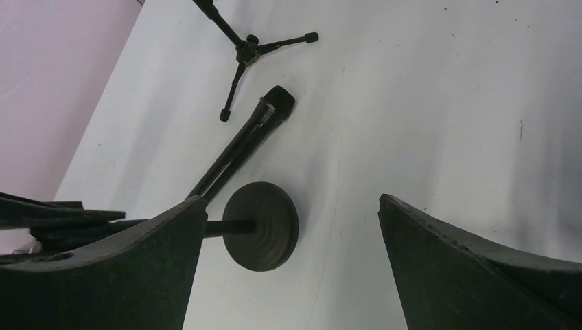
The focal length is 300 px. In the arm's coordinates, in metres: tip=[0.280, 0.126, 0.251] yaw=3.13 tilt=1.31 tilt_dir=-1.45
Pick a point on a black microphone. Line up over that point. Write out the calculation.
Black microphone: at (273, 109)
Spot straight below the gripper: (380, 251)
Gap right in the image ≈ -0.121 m
Gap up in the image ≈ 0.200 m
Image right, in the arm's axes = (cos(yaw), sin(yaw)) = (cos(3.13), sin(3.13)) = (-1.000, 0.012)
Image up, in the arm's axes = (-sin(yaw), cos(yaw)) = (-0.012, -1.000)
Move = gap right × image right + gap up × image up = -0.121 × (-1.000, 0.012) + 0.200 × (-0.012, -1.000) = (0.119, -0.201) m
New position = tip + move = (0.280, 0.126) + (0.119, -0.201) = (0.399, -0.075) m
Length of the move = √(0.119² + (-0.201)²) = 0.234 m
Lined up to begin with (within 0.02 m)? 0.234 ≥ 0.02, so no
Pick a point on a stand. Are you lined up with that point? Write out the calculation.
Stand: at (251, 51)
Spot straight below the gripper: (380, 251)
Gap right in the image ≈ -0.170 m
Gap up in the image ≈ 0.331 m
Image right, in the arm's axes = (cos(yaw), sin(yaw)) = (cos(3.13), sin(3.13)) = (-1.000, 0.012)
Image up, in the arm's axes = (-sin(yaw), cos(yaw)) = (-0.012, -1.000)
Move = gap right × image right + gap up × image up = -0.170 × (-1.000, 0.012) + 0.331 × (-0.012, -1.000) = (0.166, -0.333) m
New position = tip + move = (0.280, 0.126) + (0.166, -0.333) = (0.446, -0.207) m
Length of the move = √(0.166² + (-0.333)²) = 0.372 m
Lined up (within 0.02 m)? 0.372 ≥ 0.02, so no
